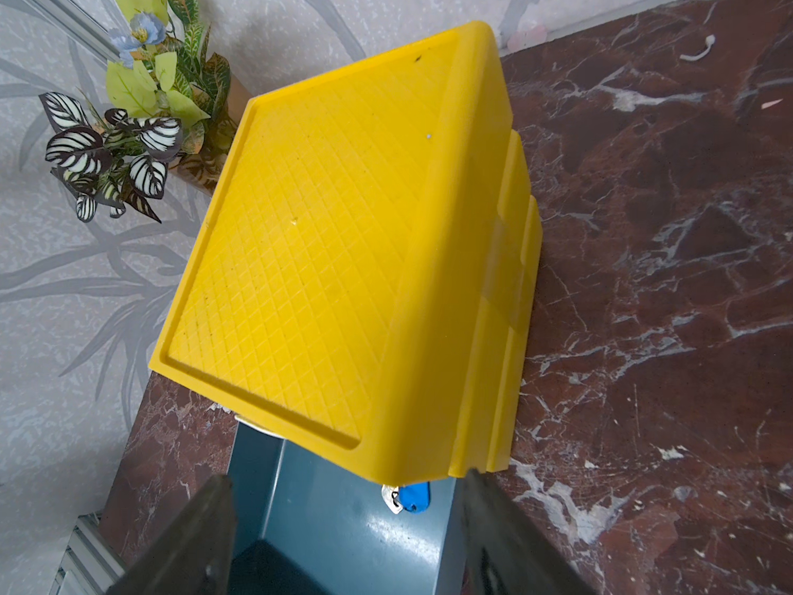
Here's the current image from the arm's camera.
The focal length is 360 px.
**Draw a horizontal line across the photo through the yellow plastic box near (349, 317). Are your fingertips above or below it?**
below

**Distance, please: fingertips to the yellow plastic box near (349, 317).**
about 7.8 centimeters

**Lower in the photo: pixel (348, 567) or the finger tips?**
pixel (348, 567)

